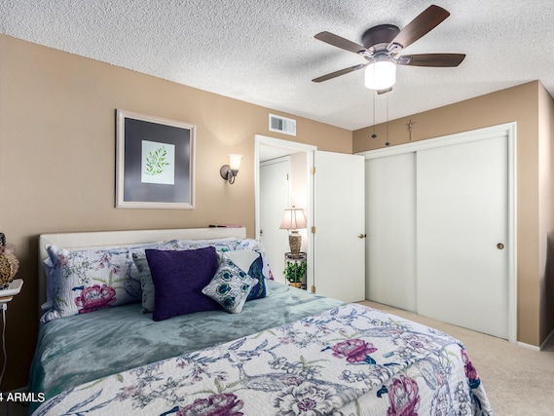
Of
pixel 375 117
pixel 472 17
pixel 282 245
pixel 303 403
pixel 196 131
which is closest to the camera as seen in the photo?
pixel 303 403

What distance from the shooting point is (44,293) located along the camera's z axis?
217 cm

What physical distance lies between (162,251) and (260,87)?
1.88 m

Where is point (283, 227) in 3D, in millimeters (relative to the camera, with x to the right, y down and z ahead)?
(98, 262, 4070)

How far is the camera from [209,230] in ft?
9.68

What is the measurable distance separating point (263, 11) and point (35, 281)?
240 cm

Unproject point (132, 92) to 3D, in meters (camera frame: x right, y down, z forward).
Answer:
(-1.24, -1.00, 2.65)

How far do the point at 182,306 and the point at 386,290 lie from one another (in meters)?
3.15

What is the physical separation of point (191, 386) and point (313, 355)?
489 mm

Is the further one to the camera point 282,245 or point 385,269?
point 282,245

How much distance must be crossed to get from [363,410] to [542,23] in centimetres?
250

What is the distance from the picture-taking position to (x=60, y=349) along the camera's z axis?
1.39m

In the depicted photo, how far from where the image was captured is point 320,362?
1189mm

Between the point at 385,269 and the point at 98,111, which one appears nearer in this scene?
the point at 98,111

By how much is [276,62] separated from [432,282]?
2.99 m

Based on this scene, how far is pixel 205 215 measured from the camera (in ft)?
10.0

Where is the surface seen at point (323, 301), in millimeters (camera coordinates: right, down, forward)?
(315, 625, 2009)

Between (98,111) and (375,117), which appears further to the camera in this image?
(375,117)

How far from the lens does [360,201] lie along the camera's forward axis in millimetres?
4246

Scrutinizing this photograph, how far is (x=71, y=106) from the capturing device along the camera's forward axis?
93.3 inches

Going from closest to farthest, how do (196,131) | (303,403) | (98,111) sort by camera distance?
(303,403)
(98,111)
(196,131)

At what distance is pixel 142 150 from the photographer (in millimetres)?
2670

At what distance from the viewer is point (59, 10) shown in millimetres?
1887
